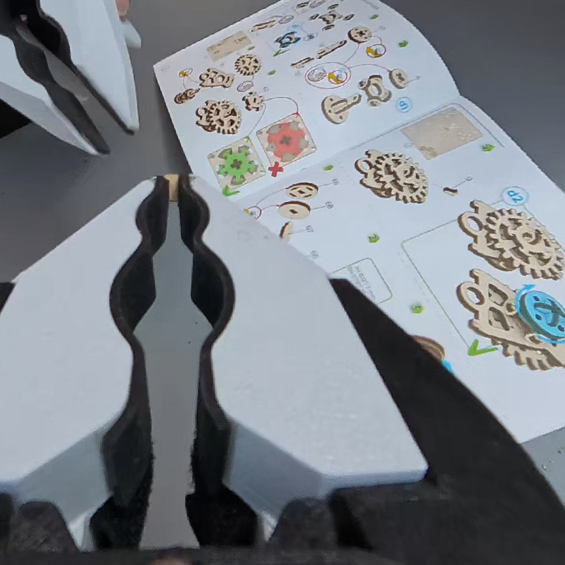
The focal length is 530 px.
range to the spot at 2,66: 6 inches
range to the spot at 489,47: 12 inches
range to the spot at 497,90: 11 inches
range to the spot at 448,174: 10 inches
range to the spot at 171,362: 10 inches
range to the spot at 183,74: 13 inches
